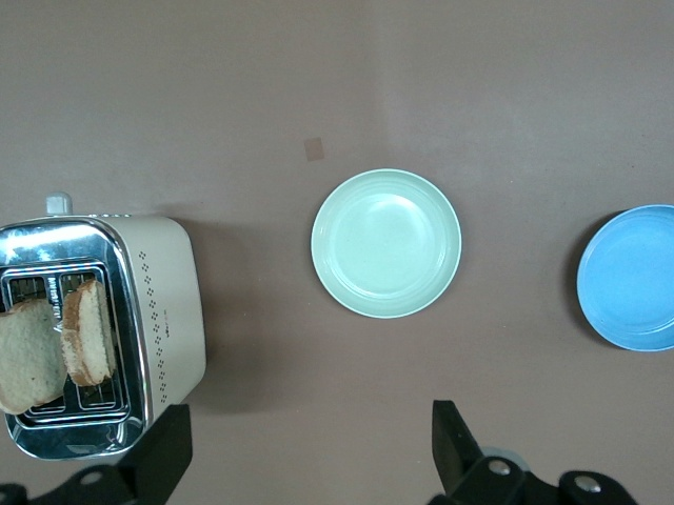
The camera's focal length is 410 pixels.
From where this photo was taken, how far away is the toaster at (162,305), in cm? It's 45.6 centimeters away.
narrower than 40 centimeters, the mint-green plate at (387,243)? yes
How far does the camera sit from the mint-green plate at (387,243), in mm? It's roughly 560 millimeters from the lens.
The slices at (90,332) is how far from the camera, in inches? That's 14.8 inches.
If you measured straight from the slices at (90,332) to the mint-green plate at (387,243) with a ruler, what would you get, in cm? Best guess: 36.0 centimeters.
